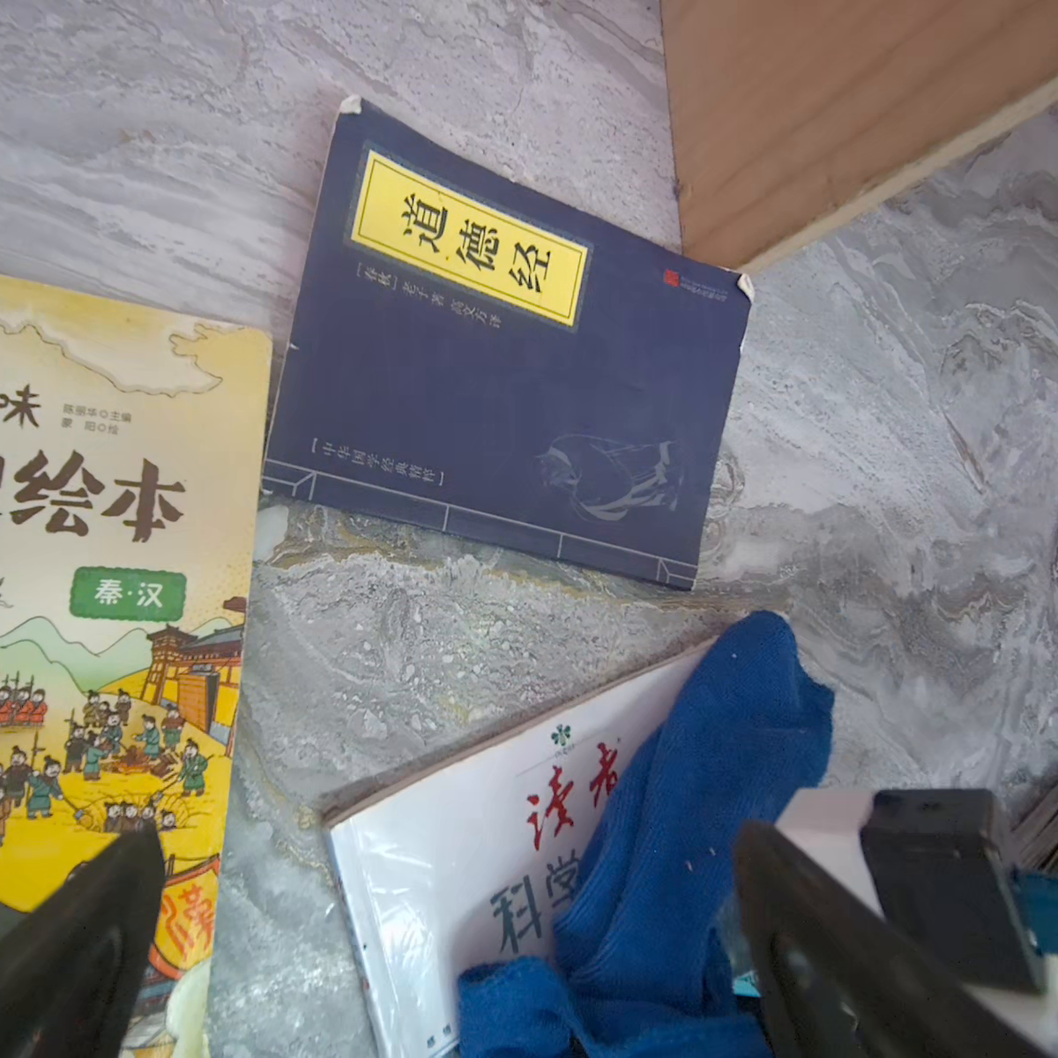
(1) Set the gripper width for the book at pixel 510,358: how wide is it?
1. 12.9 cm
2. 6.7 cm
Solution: 1. 12.9 cm
